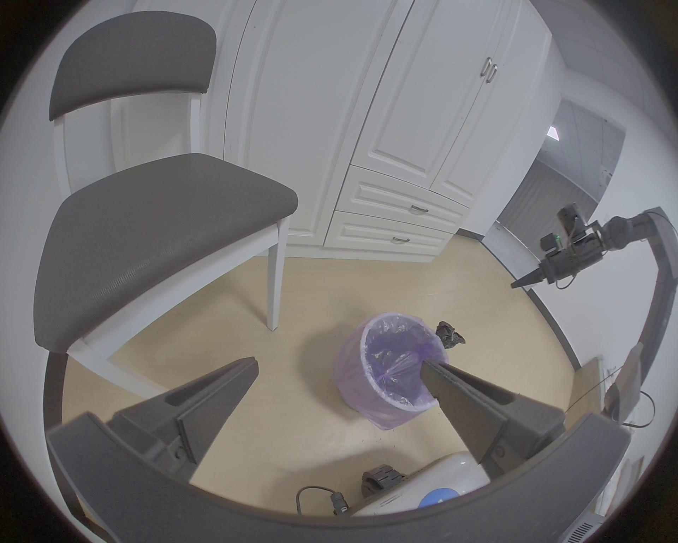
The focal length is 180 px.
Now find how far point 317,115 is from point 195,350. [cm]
76.3 centimeters
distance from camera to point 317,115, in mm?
428 millimeters
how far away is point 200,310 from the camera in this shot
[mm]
508 millimeters
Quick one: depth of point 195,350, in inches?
16.5 inches
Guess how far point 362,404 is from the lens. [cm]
31.1 centimeters
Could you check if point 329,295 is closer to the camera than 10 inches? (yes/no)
no
